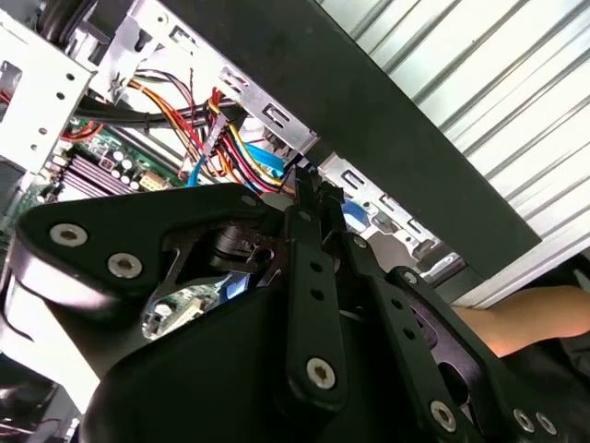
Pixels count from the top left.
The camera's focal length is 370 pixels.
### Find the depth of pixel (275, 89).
It's roughly 14 cm from the lens.

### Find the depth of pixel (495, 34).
It's roughly 29 cm from the lens.

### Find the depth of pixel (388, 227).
It's roughly 21 cm from the lens.

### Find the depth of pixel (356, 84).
It's roughly 14 cm from the lens.

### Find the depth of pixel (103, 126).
It's roughly 31 cm from the lens.

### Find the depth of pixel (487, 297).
It's roughly 48 cm from the lens.

